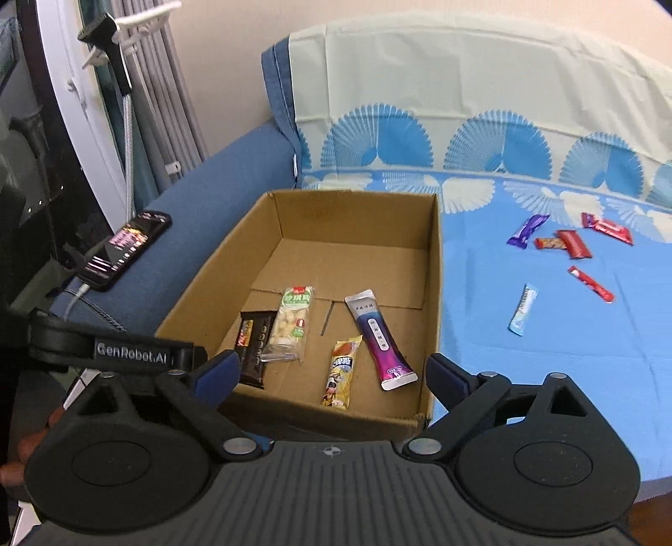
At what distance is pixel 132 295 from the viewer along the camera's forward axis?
13.55 inches

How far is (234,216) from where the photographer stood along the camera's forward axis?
0.52 meters

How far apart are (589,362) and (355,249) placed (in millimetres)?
416

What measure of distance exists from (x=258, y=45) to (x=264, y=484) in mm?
1059

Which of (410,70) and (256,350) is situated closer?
(256,350)

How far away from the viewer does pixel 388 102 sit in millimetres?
637

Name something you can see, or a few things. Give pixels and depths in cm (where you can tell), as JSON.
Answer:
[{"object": "yellow bar", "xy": [341, 376], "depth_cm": 32.7}, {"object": "purple-and-silver sachet", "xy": [380, 340], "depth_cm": 36.6}, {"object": "open cardboard box", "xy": [434, 269]}, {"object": "dark brown bar", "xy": [251, 344], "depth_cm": 38.6}, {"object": "red stick pack", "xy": [590, 283], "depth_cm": 41.2}, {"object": "green-topped clear pack", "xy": [291, 323]}]

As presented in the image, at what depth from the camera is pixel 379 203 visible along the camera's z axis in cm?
47.4

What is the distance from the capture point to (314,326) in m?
0.42

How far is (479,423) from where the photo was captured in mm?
65

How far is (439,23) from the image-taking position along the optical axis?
1.641 feet

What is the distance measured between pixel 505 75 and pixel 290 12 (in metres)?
0.61

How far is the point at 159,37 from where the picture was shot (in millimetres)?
693

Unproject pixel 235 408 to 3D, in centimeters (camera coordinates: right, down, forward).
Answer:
(-9.6, 12.5, 28.0)

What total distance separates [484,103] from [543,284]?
430 mm

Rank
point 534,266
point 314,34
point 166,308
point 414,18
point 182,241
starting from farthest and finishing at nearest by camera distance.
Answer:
point 314,34 > point 414,18 > point 534,266 > point 182,241 > point 166,308

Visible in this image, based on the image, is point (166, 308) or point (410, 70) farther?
point (410, 70)

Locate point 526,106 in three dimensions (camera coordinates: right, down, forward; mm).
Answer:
(443, -399, 538)
